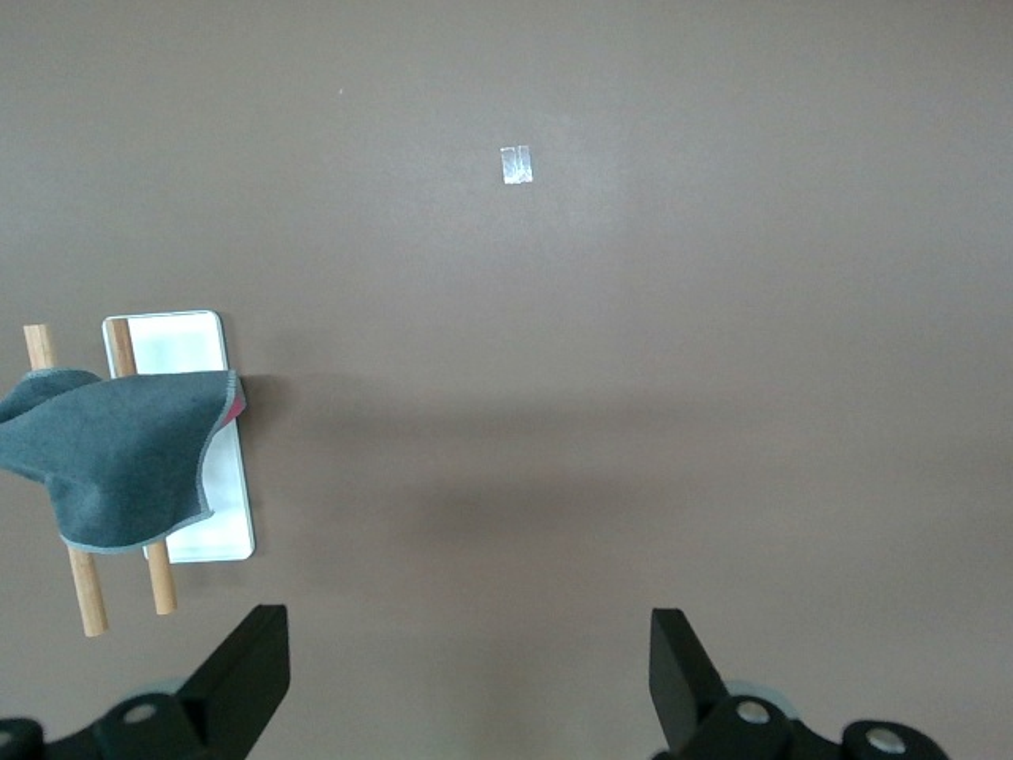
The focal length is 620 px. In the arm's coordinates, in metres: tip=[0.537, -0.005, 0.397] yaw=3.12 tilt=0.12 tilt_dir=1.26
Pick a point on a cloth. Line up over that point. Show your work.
Cloth: at (117, 447)
Where the gripper would land: (515, 364)
Gap right in the picture ~ -0.283 m
Gap up in the picture ~ -0.030 m
Picture right, in the arm's axes = (cos(yaw), sin(yaw)) = (cos(3.12), sin(3.12)) = (-1.000, 0.022)
Picture up, in the arm's axes = (-sin(yaw), cos(yaw)) = (-0.022, -1.000)
Move = gap right * picture right + gap up * picture up = -0.283 * (-1.000, 0.022) + (-0.030) * (-0.022, -1.000) = (0.284, 0.024) m
Target = tip + move = (0.537, -0.005) + (0.284, 0.024) = (0.821, 0.019) m
Distance to move = sqrt(0.284**2 + 0.024**2) = 0.285 m
Lined up already (within 0.02 m)? 0.285 >= 0.02, so no
